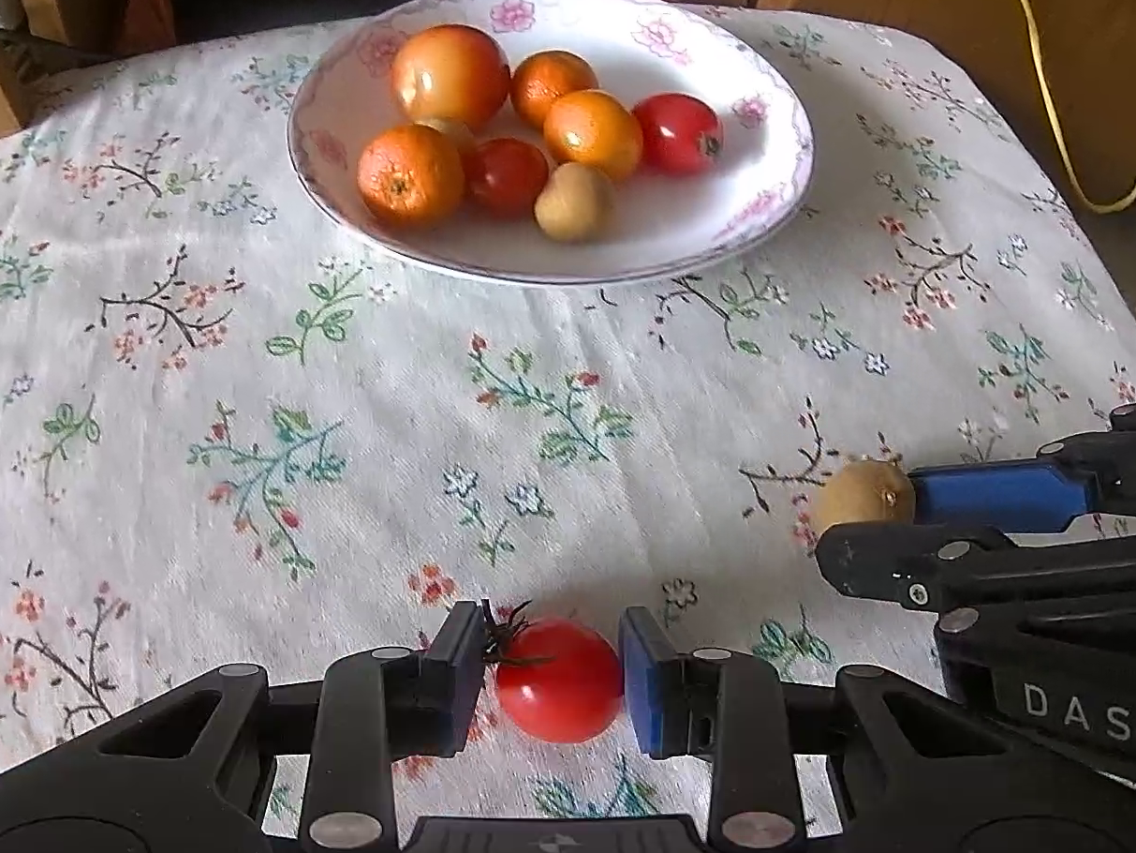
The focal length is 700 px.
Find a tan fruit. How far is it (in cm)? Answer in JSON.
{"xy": [576, 202], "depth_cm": 20.4}
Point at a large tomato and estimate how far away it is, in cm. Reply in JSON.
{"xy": [560, 689], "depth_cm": 14.1}
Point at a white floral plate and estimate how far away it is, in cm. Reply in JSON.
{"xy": [643, 46], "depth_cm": 26.1}
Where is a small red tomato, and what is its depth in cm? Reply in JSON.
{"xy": [680, 127], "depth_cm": 21.8}
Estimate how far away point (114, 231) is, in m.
0.22
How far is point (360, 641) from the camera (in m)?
0.17
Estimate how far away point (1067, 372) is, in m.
0.22
